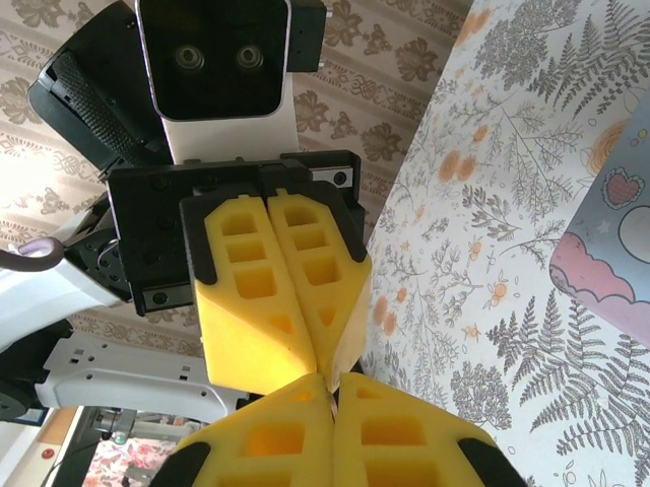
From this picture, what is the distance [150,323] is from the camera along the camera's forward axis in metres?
0.725

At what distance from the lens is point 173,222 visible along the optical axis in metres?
0.146

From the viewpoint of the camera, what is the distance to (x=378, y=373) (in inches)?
18.77

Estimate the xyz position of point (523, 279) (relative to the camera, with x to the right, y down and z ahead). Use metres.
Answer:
(0.150, 0.028, 0.303)

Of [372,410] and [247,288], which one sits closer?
[372,410]

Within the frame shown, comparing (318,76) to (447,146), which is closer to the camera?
(447,146)

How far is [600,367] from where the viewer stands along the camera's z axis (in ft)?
0.741

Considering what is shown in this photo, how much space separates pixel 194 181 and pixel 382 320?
0.408 meters

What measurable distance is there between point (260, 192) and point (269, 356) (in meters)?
0.063

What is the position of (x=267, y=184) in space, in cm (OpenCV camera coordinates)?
(-2.1, -2.0, 13.6)

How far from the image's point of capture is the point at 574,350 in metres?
0.245

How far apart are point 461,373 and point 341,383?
0.944 ft

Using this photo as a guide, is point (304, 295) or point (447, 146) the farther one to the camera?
point (447, 146)

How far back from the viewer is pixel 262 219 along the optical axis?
0.402 feet

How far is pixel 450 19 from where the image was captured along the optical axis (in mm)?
628

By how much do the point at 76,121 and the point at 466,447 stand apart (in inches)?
8.65

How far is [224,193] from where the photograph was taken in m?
0.132

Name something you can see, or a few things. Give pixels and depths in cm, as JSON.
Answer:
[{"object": "tin", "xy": [609, 254], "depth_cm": 16.1}]
